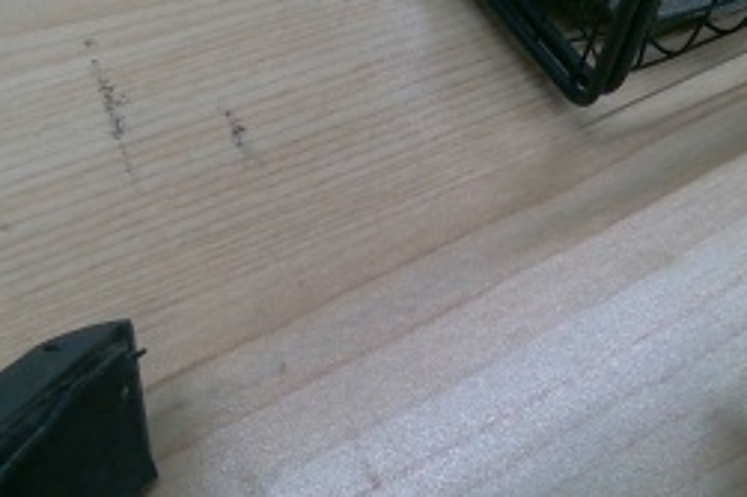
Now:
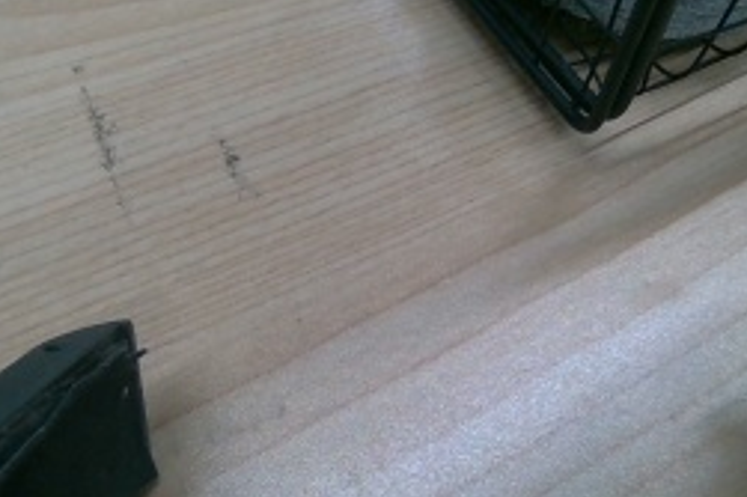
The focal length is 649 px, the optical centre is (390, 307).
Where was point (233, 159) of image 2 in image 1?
[239, 129]
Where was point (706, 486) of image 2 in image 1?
[695, 445]
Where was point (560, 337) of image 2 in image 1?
[555, 302]
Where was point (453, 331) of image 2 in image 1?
[451, 295]
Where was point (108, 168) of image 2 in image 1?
[117, 136]
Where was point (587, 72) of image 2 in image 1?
[585, 48]
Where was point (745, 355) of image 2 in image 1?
[735, 322]
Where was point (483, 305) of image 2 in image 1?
[480, 270]
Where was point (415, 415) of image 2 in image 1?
[412, 374]
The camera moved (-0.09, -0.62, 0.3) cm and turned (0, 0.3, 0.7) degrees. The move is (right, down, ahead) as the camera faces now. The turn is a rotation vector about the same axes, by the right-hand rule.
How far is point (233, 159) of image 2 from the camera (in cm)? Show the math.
Same point in image 1: (239, 129)
Lens distortion: small
Without the rotation = (239, 129) rotated by (0, -0.3, -0.7) degrees = (233, 131)
Shift in y = 131 - 159 = -28 px
Pixels from centre = 131 - 307 = -176 px
Depth = (focal length × move down - pixels from centre × move ahead) / shift = (649 × (-0.62) - (-176) × 0.3) / (-28) = (-402.38 - (-52.8)) / (-28) = -349.58 / (-28) = 12.5 cm
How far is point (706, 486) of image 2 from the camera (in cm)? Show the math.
Same point in image 1: (695, 445)
Lens distortion: small
Without the rotation = (695, 445) rotated by (0, -0.3, -0.7) degrees = (693, 441)
Shift in y = 441 - 486 = -45 px
Pixels from centre = 441 - 307 = 134 px
Depth = (focal length × move down - pixels from centre × move ahead) / shift = (649 × (-0.62) - 134 × 0.3) / (-45) = (-402.38 - 40.2) / (-45) = -442.58 / (-45) = 9.8 cm
